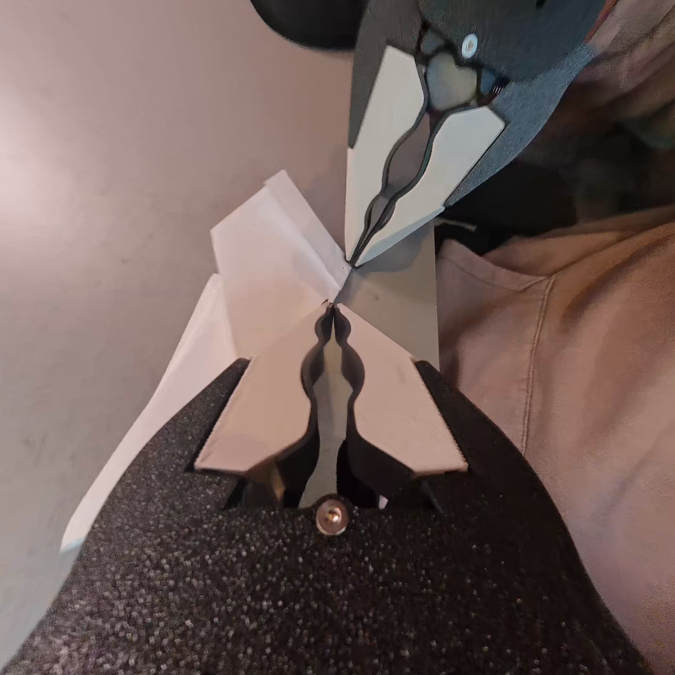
How far away from the viewer does the point at (559,83) sit? Reply in plain English.
I'd say 11.8 centimeters.

How far away from the viewer does the point at (217,283) sit? Reply in plain English.
I'd say 17.4 centimeters.

How far away from the viewer does the point at (654,355) sit? Reply in plain English.
I'd say 15.5 centimeters.

How far away from the viewer does the point at (586,224) sit? Reply in plain English.
I'd say 29.2 centimeters.

How far away from the viewer does the point at (129,329) sit? Reply in plain English.
I'd say 15.7 centimeters.

How far away from the viewer does the point at (611,299) sit? Reply in plain English.
I'd say 18.6 centimeters.

